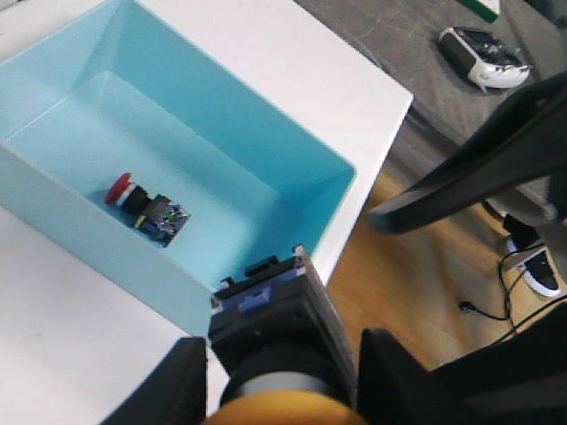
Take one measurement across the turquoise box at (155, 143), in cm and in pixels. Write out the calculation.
True span ≈ 24.7 cm
Endpoints: (71, 252), (217, 65)
Span in the image = √((217 − 71)² + (252 − 65)²) = 237 px
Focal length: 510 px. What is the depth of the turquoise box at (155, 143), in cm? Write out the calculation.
Depth = focal length × true span / span in the image = 510 × 24.7 / 237 = 53.2 cm
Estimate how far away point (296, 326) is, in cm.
11.5
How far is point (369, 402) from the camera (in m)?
0.106
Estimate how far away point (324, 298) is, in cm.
12.9
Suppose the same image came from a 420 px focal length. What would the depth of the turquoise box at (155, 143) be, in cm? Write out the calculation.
Depth = focal length × true span / span in the image = 420 × 24.7 / 237 = 43.8 cm
